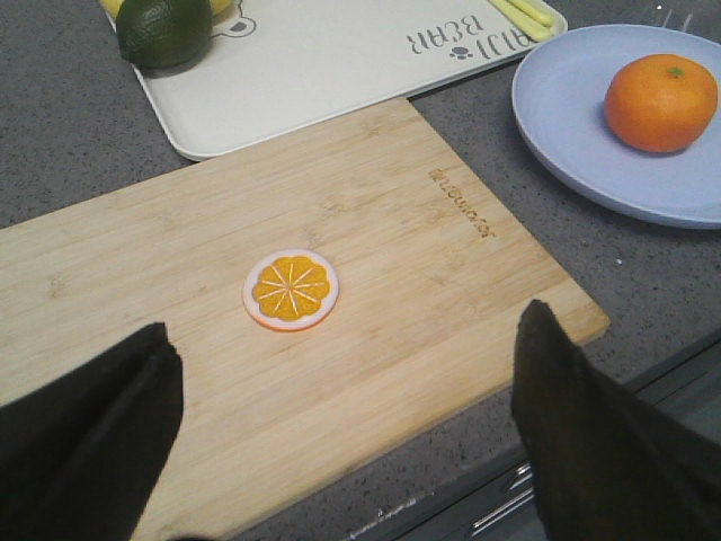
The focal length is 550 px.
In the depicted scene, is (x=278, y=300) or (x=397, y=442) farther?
(x=278, y=300)

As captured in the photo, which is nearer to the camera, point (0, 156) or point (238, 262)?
point (238, 262)

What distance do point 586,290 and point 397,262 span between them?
12.1 centimetres

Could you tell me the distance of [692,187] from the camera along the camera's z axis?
15.63 inches

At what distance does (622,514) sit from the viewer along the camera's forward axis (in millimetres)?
76

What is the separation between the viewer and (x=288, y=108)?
0.459m

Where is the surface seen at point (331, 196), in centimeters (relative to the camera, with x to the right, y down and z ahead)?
(-2.1, -3.4, 38.4)

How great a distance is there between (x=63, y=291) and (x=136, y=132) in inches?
6.28

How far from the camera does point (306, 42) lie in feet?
1.702

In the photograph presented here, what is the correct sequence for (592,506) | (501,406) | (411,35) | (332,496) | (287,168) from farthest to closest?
(411,35) → (287,168) → (501,406) → (332,496) → (592,506)

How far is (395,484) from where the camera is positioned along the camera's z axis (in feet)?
0.922

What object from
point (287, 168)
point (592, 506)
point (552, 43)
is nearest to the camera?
point (592, 506)

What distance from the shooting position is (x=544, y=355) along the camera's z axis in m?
0.100

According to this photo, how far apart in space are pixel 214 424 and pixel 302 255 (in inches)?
4.44

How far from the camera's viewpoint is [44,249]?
0.351 m

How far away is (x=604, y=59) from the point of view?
1.585 feet

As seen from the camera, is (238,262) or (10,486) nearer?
(10,486)

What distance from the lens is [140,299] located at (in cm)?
33.0

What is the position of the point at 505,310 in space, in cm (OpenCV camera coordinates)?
(8.5, 3.9, 32.8)

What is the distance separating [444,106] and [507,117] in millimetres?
53

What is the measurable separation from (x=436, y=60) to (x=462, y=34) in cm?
5.0

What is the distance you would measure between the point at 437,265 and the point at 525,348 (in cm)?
24.1

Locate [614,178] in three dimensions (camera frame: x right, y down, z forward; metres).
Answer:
(0.184, -0.049, 0.405)
